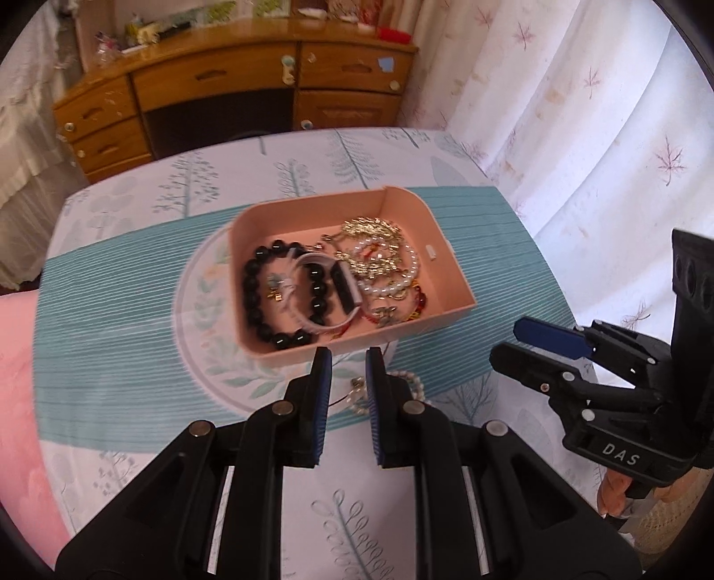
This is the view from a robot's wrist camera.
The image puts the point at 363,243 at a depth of 26.4 cm.
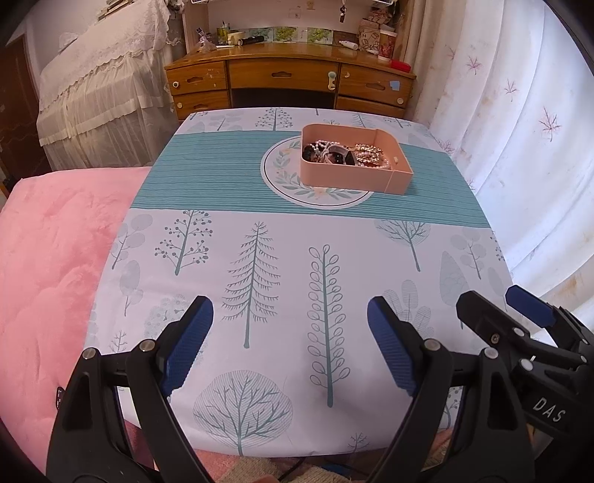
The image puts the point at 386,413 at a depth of 17.2 cm.
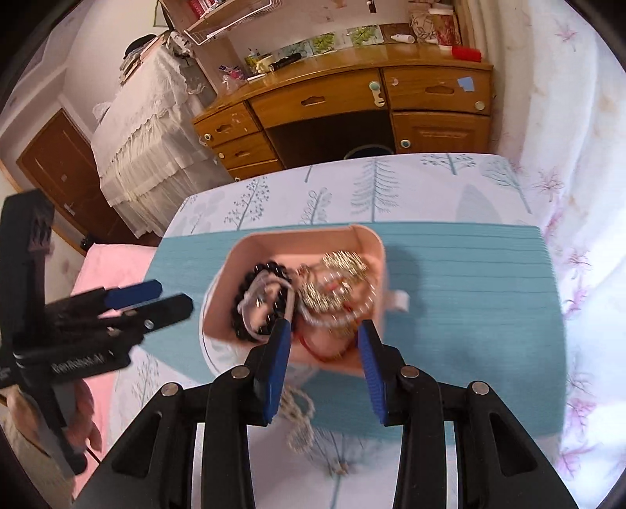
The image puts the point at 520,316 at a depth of 17.1 cm.
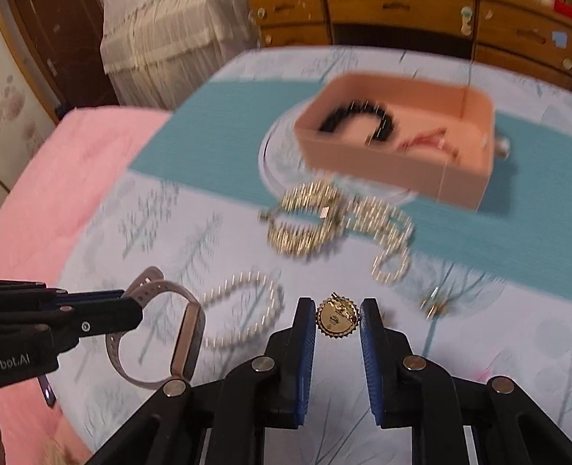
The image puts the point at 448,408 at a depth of 5.3 cm.
